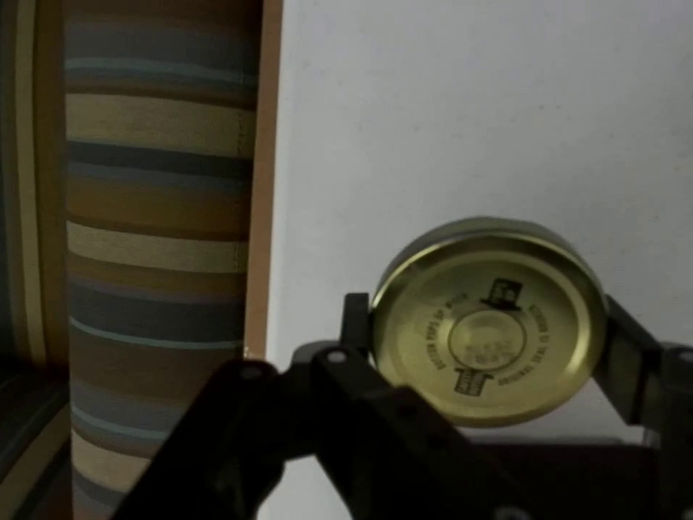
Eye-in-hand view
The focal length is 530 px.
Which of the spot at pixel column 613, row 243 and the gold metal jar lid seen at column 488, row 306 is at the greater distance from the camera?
The spot at pixel column 613, row 243

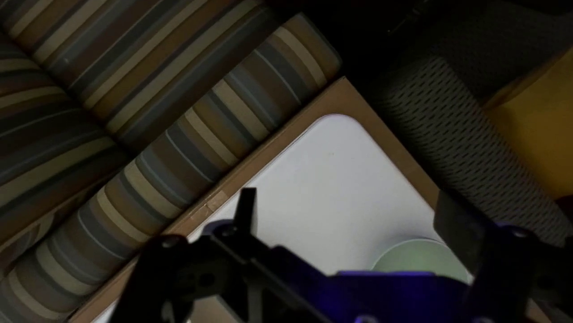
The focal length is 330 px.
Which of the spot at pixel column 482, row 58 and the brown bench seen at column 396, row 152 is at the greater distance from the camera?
The spot at pixel column 482, row 58

